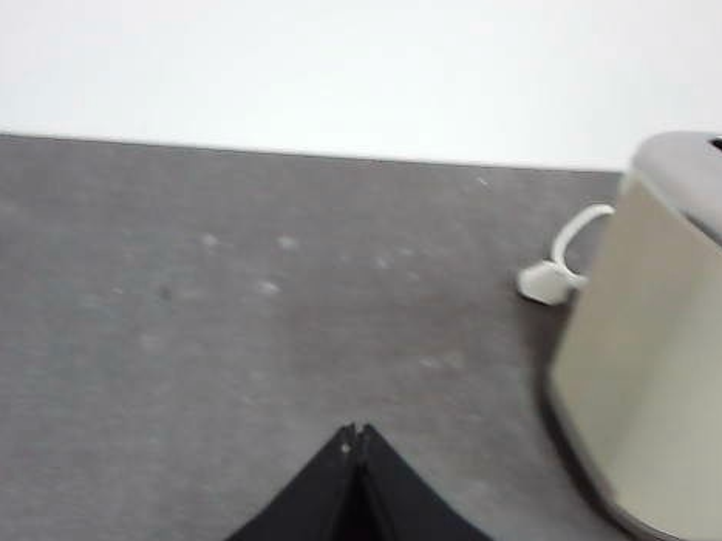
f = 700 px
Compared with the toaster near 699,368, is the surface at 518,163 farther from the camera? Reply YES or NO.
YES
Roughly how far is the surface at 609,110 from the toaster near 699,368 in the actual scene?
53.8 cm
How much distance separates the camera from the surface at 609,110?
78.5 cm
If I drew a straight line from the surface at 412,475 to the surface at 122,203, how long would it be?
56.7 cm
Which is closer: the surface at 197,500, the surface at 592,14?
the surface at 197,500
